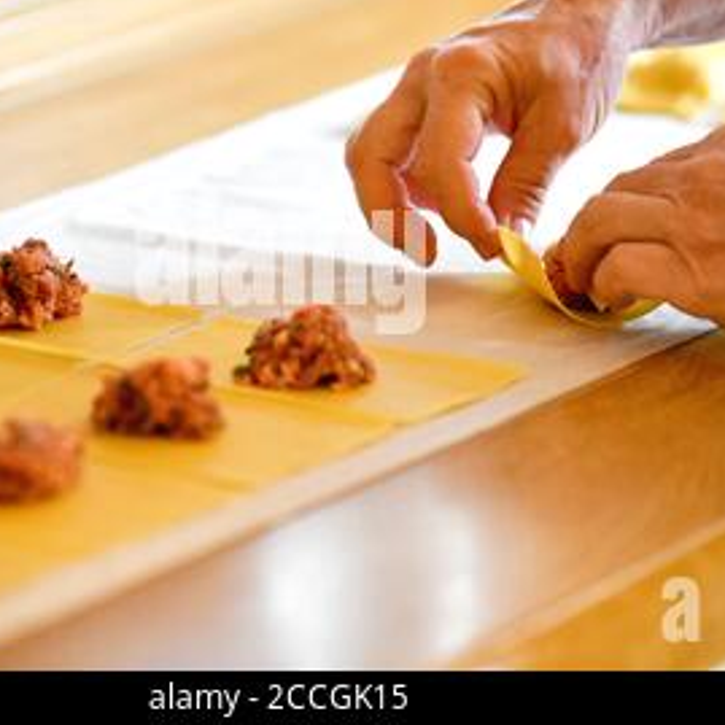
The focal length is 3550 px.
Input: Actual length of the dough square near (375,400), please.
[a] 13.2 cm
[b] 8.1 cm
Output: a
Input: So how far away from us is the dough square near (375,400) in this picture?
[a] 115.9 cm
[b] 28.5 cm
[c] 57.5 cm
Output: a
